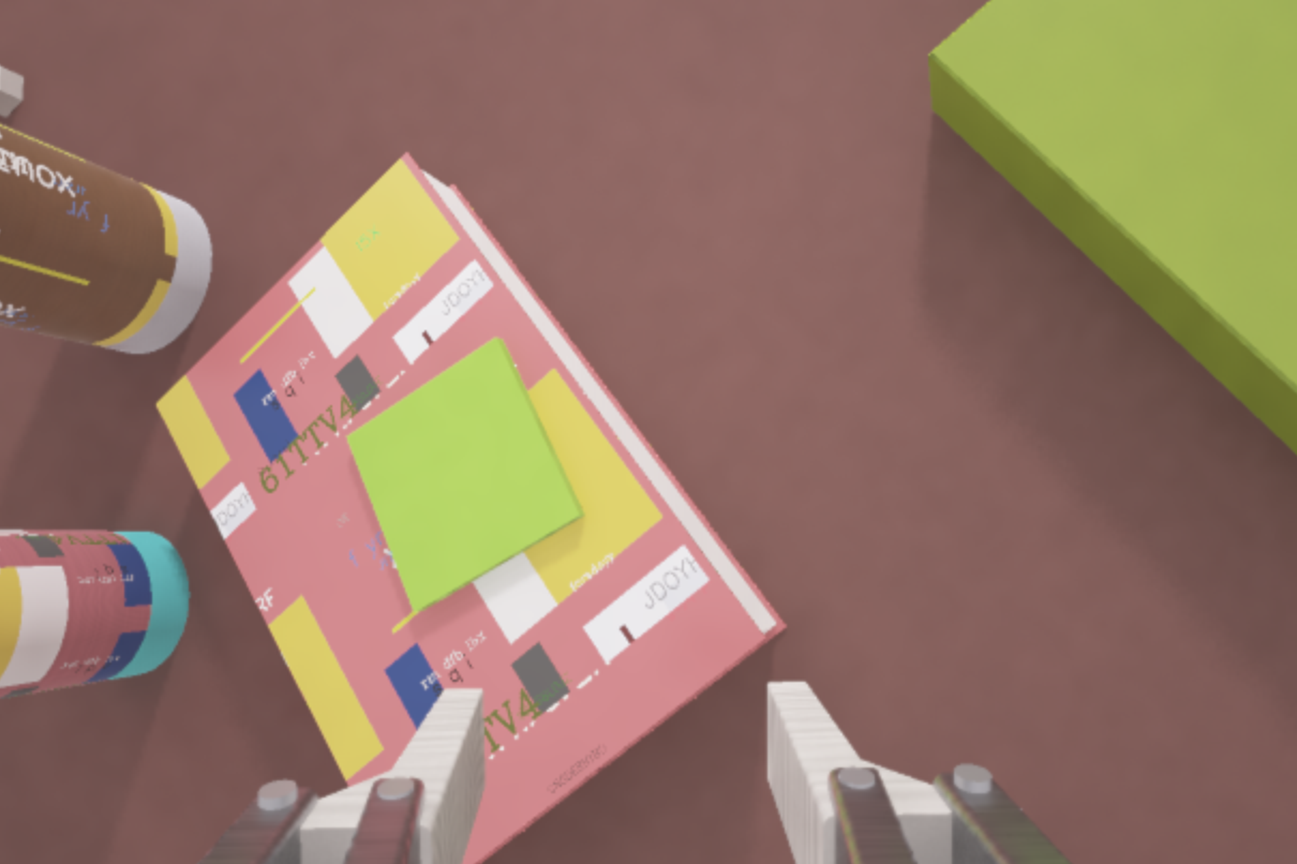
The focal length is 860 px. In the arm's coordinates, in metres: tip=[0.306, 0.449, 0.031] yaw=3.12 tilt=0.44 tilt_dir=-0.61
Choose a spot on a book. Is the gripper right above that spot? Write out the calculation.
Book: pixel (511, 631)
Spot straight below the gripper: (743, 663)
Offset right in the image ~ -0.055 m
Offset up in the image ~ 0.010 m
Image right, in the arm's axes = (cos(yaw), sin(yaw)) = (cos(3.12), sin(3.12)) = (-1.000, 0.022)
Image up, in the arm's axes = (-sin(yaw), cos(yaw)) = (-0.022, -1.000)
Move = offset right * image right + offset up * image up = -0.055 * (-1.000, 0.022) + 0.010 * (-0.022, -1.000) = (0.055, -0.011) m
New position = tip + move = (0.306, 0.449) + (0.055, -0.011) = (0.361, 0.438) m
Distance to move = sqrt(0.055**2 + (-0.011)**2) = 0.056 m
Lined up (within 0.02 m)? 0.056 >= 0.02, so no
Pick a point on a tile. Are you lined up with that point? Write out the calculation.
Tile: pixel (464, 474)
Spot straight below the gripper: (743, 663)
Offset right in the image ~ -0.068 m
Offset up in the image ~ 0.052 m
Image right, in the arm's axes = (cos(yaw), sin(yaw)) = (cos(3.12), sin(3.12)) = (-1.000, 0.022)
Image up, in the arm's axes = (-sin(yaw), cos(yaw)) = (-0.022, -1.000)
Move = offset right * image right + offset up * image up = -0.068 * (-1.000, 0.022) + 0.052 * (-0.022, -1.000) = (0.067, -0.053) m
New position = tip + move = (0.306, 0.449) + (0.067, -0.053) = (0.373, 0.396) m
Distance to move = sqrt(0.067**2 + (-0.053)**2) = 0.085 m
Lined up (within 0.02 m)? 0.085 >= 0.02, so no
